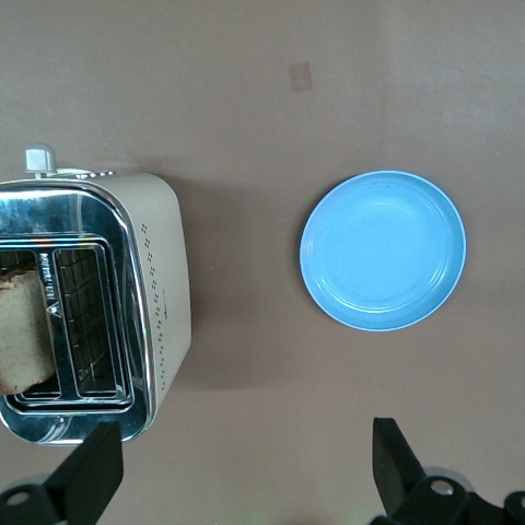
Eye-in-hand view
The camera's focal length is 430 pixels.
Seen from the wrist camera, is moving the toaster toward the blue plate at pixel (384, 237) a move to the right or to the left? right
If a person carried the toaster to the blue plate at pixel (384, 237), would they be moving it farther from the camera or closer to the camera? farther
